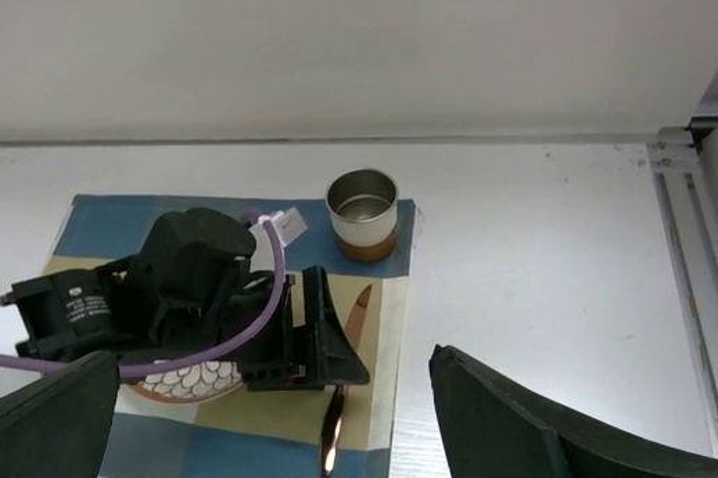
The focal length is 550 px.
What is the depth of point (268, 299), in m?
0.447
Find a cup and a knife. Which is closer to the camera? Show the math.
Cup: at (362, 197), depth ~ 62.3 cm
Knife: at (331, 428), depth ~ 52.7 cm
Compare the depths: 52.7 < 62.3
Closer: knife
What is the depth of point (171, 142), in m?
0.819
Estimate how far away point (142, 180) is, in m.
0.774
